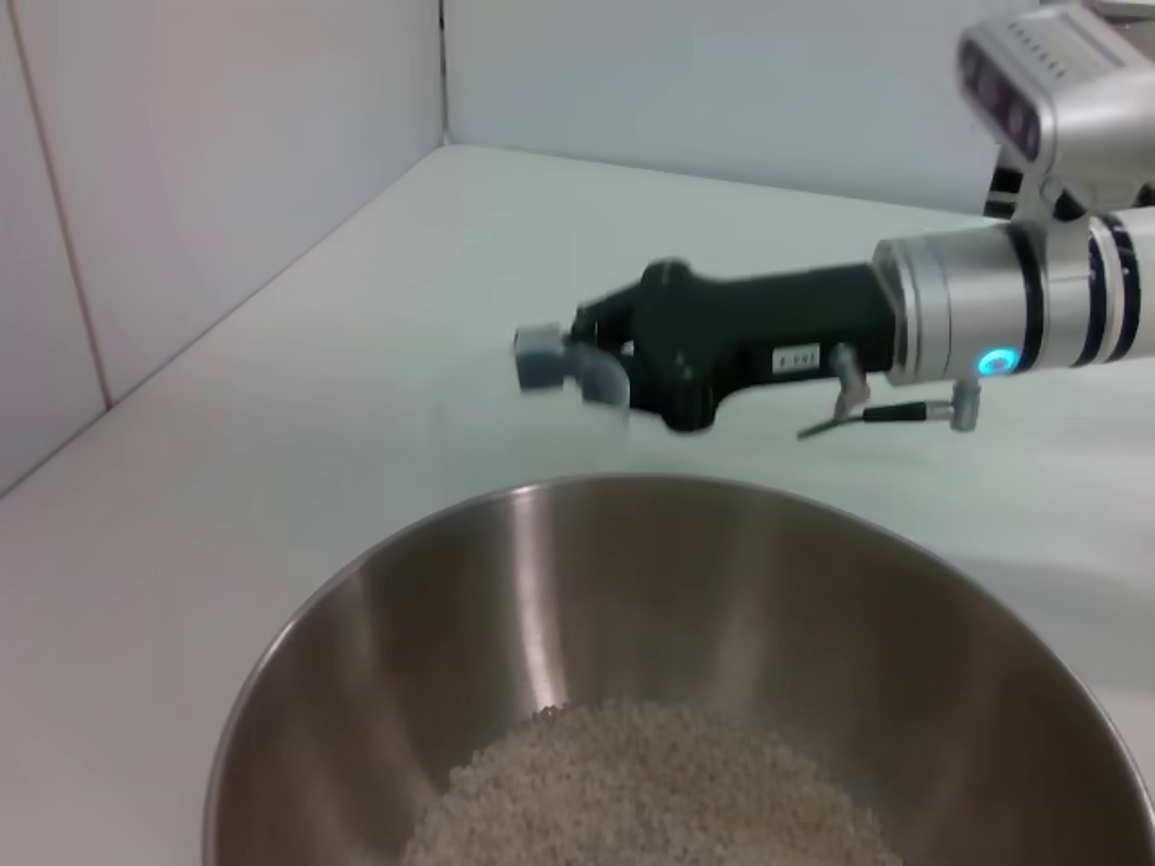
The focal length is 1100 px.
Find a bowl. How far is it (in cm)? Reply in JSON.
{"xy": [731, 599], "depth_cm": 37.9}
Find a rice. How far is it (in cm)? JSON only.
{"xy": [616, 783], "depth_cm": 36.0}
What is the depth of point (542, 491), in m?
0.368
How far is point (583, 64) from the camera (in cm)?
77.9
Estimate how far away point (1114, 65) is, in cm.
32.3
